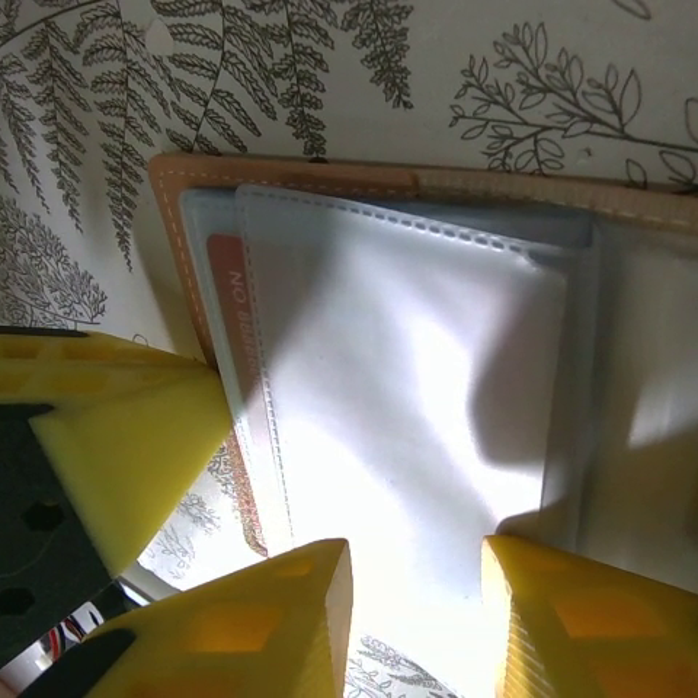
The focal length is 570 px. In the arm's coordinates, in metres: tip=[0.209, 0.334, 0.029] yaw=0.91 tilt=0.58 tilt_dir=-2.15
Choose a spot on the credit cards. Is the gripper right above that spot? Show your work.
Credit cards: pixel (226, 313)
Going straight down, the gripper lands at: (447, 527)
Error right in the picture ~ -0.047 m
Error up in the picture ~ 0.032 m
Picture right, in the arm's axes = (cos(yaw), sin(yaw)) = (cos(0.91), sin(0.91)) = (0.614, 0.790)
Picture up, in the arm's axes = (-sin(yaw), cos(yaw)) = (-0.790, 0.614)
Move = error right * picture right + error up * picture up = -0.047 * (0.614, 0.790) + 0.032 * (-0.790, 0.614) = (-0.054, -0.017) m
Target = tip + move = (0.209, 0.334) + (-0.054, -0.017) = (0.155, 0.317) m
Distance to move = sqrt((-0.054)**2 + (-0.017)**2) = 0.057 m
Lined up (within 0.02 m)? 0.057 >= 0.02, so no
